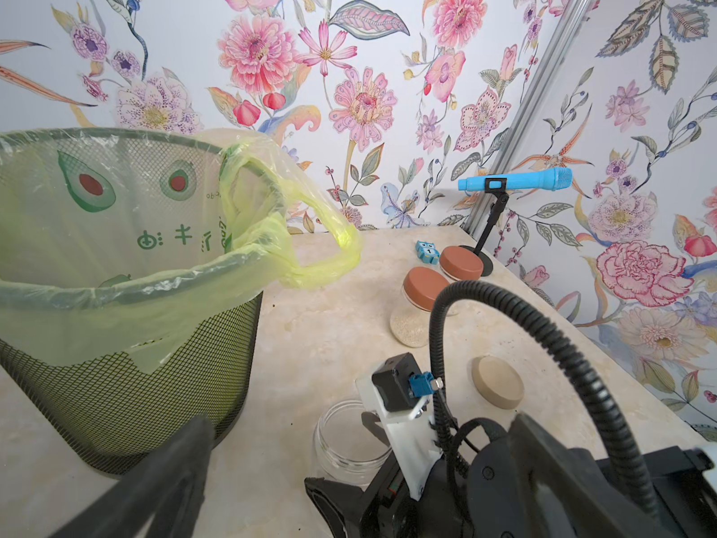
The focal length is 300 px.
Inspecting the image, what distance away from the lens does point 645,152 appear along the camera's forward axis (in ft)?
2.032

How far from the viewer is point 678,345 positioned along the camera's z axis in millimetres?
609

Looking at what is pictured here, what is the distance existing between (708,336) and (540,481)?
79.4 centimetres

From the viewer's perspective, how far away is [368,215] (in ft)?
2.597

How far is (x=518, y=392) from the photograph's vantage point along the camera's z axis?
0.498 m

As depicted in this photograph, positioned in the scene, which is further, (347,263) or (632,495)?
(347,263)

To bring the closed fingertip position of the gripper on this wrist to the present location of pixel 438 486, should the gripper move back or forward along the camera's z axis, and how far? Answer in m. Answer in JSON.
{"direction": "forward", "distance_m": 0.121}

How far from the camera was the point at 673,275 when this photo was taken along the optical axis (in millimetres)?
604

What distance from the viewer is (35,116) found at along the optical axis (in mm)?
419

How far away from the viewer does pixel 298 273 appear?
28.0 centimetres

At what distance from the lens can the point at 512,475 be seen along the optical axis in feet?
0.530

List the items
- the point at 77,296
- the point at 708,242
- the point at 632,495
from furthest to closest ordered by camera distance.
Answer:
the point at 708,242 > the point at 77,296 > the point at 632,495

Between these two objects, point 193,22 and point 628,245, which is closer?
point 193,22

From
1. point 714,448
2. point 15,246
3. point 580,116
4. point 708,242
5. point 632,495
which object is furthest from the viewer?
point 580,116

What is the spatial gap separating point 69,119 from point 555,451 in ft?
2.098

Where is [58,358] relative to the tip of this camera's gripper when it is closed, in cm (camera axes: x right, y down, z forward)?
(-16.0, -0.4, 6.5)

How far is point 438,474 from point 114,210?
1.239 feet

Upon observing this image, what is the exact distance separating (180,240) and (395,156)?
52.6cm

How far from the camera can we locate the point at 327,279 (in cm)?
31.0

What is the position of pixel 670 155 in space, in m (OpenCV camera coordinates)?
(0.623, -0.212, 0.587)

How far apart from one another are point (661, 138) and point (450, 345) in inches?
22.99

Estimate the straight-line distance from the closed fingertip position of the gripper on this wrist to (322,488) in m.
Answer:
0.199

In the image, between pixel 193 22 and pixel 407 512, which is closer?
pixel 407 512

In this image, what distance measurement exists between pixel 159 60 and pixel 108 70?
0.219 ft

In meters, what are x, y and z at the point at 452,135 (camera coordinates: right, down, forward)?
(0.241, -0.322, 0.764)

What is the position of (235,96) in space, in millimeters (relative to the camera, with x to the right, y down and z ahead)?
(-209, -274, 508)

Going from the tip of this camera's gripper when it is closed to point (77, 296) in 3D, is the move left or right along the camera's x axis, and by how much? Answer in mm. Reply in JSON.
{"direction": "left", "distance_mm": 142}
